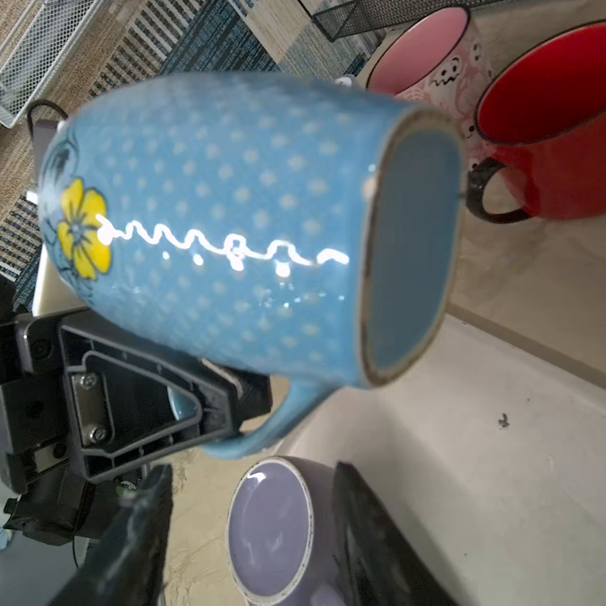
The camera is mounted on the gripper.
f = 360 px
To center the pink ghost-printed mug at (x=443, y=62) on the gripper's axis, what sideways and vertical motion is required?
It's 14.3 cm to the right and 10.7 cm up.
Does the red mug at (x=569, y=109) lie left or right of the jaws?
Right, no doubt.
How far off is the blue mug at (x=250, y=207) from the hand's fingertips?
7.1 cm.
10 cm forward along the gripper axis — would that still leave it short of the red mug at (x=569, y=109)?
Yes
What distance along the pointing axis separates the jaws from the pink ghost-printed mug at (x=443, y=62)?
Around 23.7 cm to go.
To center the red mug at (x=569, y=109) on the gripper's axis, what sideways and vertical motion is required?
Aligning the claw with the red mug at (x=569, y=109) in the gripper's frame takes 23.9 cm to the right and 7.8 cm up.
